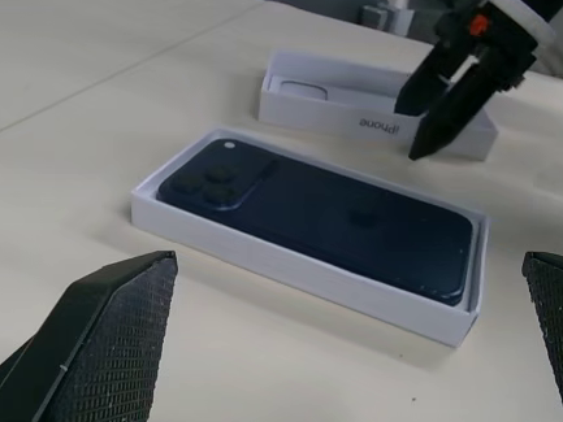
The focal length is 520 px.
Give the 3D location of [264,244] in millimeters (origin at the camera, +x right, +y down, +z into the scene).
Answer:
(-7, 15, 232)

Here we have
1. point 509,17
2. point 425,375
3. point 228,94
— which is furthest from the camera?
point 228,94

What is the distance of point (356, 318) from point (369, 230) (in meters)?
0.04

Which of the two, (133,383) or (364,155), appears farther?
(364,155)

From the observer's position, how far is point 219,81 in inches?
17.05

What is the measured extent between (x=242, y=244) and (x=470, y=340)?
0.11 metres

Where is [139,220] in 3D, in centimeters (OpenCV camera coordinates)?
(-6.9, 0.5, 25.2)

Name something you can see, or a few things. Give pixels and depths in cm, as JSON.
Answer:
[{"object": "lid", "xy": [342, 109], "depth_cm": 37.0}, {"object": "white box", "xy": [278, 270], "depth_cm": 23.5}]

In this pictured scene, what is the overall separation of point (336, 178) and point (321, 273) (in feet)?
0.24

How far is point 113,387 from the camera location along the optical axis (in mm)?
72

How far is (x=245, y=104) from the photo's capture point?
15.88 inches

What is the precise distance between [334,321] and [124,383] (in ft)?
0.51

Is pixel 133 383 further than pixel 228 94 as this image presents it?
No

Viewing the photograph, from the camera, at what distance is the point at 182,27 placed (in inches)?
20.95

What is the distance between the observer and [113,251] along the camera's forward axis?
23.8cm

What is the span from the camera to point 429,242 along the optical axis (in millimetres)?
248

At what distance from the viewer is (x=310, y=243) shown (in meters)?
0.23

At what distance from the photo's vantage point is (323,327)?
0.717 ft
